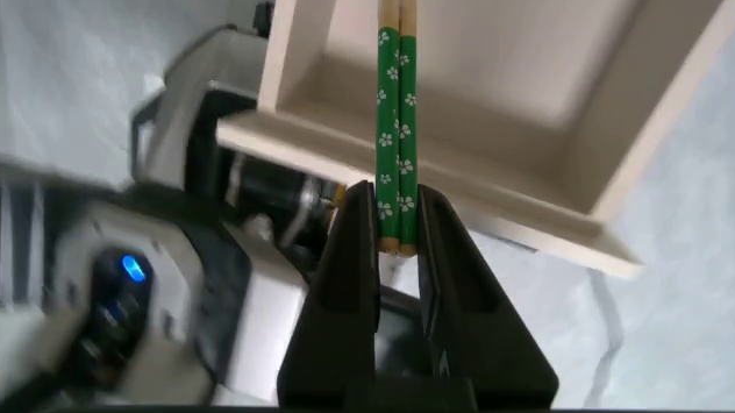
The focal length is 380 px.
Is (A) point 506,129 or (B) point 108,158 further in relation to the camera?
(B) point 108,158

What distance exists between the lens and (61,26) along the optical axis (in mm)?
874

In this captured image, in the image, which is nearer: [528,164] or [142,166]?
[528,164]

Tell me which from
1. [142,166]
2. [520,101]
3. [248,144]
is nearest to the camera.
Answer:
[248,144]

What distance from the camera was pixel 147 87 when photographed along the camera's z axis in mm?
887

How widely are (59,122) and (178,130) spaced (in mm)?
579

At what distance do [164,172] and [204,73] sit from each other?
0.196 meters

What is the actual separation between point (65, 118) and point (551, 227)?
115.6 cm

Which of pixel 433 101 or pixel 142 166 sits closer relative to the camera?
pixel 433 101

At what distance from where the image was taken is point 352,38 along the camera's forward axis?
460 millimetres

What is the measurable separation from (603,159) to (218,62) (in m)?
0.567

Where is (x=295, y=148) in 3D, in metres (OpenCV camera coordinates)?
(-0.062, -0.051, 0.331)

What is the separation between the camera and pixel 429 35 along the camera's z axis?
45.5 cm

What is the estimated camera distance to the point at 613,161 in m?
0.349

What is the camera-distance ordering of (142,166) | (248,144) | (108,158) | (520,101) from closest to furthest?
(248,144)
(520,101)
(142,166)
(108,158)

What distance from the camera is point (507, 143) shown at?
481mm

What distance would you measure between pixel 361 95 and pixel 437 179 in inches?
7.17

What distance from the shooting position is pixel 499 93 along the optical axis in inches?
18.34

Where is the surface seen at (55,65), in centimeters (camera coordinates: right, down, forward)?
(-76.1, -34.4, 91.7)

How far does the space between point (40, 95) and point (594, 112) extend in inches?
47.95

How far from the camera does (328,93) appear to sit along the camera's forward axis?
480mm

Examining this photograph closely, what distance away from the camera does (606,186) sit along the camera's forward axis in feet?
1.134

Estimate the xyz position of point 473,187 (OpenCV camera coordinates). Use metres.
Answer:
(0.099, -0.018, 0.356)
